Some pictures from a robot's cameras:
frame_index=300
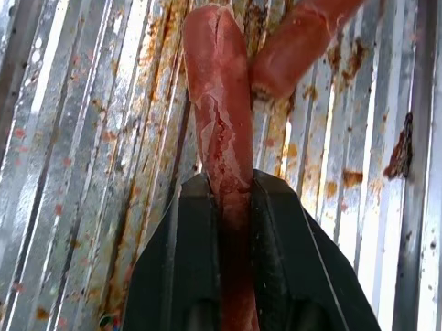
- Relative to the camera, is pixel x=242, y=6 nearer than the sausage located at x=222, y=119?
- No.
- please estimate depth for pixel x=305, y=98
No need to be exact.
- Roughly 11 cm.
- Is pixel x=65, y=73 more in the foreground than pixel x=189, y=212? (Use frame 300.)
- No.
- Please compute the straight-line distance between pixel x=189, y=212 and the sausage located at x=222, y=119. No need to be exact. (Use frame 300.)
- Roughly 3 cm.
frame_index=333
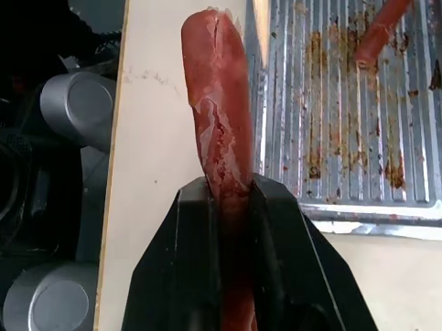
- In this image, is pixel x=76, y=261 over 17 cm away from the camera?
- Yes.
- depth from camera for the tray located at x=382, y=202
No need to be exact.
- Roughly 22 cm.
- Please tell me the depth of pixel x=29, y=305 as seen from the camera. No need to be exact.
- Roughly 36 cm.
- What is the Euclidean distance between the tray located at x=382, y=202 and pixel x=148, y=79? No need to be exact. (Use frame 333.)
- Roughly 19 cm.
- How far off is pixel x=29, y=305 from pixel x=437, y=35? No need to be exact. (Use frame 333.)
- Roughly 42 cm.
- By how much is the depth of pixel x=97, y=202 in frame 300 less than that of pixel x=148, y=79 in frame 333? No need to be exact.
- 18 cm.
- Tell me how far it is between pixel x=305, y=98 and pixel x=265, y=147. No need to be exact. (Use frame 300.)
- Roughly 2 cm.
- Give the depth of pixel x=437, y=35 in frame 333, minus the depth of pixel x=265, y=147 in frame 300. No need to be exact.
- 13 cm.
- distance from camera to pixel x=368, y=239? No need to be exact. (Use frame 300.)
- Roughly 11 cm.
